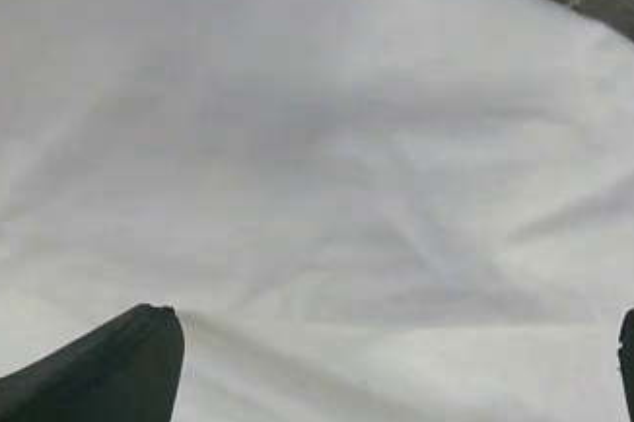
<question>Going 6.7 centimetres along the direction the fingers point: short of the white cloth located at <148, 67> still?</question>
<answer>Yes.</answer>
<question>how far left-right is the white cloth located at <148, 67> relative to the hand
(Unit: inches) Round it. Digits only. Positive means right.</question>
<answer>-3</answer>
